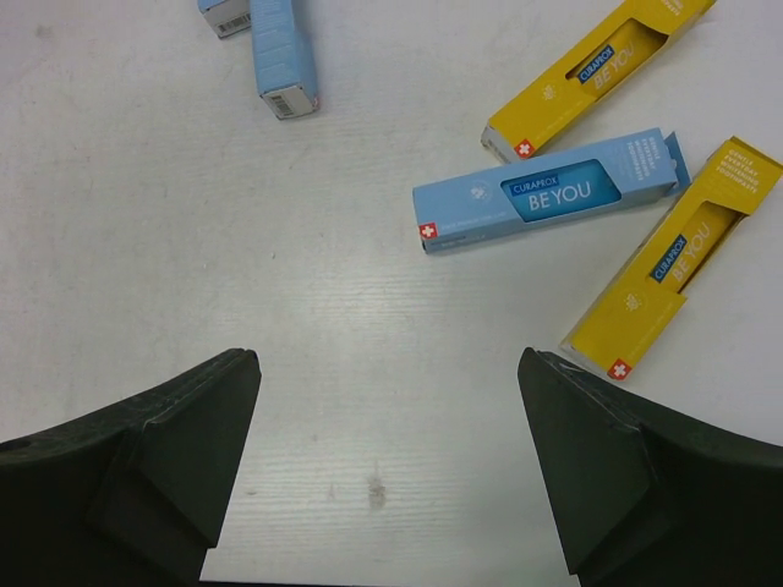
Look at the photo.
How should the gripper move laterally to line up with the yellow carton at 642,299: to the right or to the left?
right
Are the gripper's fingertips right or left of the blue carton at 624,171 from this viewpoint?
left
To land on the yellow carton at 642,299, should the blue carton at 624,171 move up or down on screen?
down
Is 39 centimeters of forward travel too little to carry the fingertips to the point where they line up with the blue carton at 624,171? Return a boolean.
false
